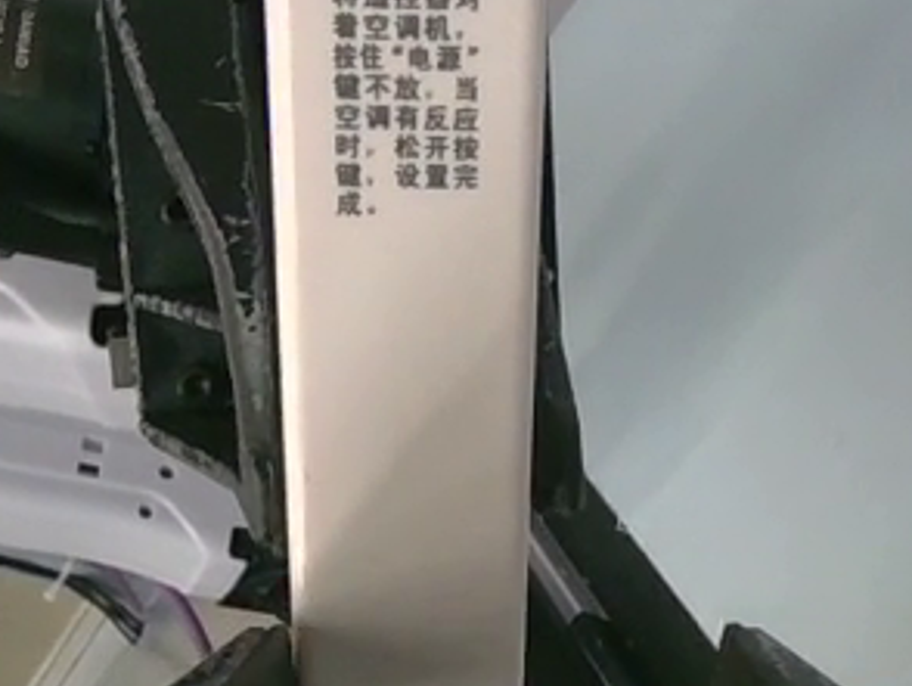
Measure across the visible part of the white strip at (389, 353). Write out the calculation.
Physical size ≈ 2.7 cm
Endpoints: (283, 353), (528, 353)
Size in pixels = 528 - 283 = 245 px
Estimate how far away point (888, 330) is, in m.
0.488
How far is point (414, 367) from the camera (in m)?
0.136
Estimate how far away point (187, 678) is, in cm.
12.4
